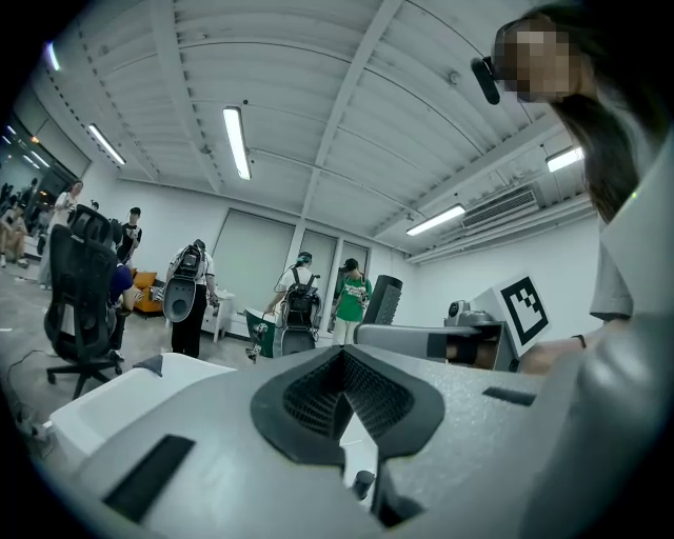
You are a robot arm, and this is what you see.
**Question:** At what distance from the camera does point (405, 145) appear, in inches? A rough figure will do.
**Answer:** 61 inches.

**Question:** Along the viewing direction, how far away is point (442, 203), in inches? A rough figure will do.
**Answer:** 91 inches.

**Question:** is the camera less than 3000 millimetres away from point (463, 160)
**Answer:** Yes.

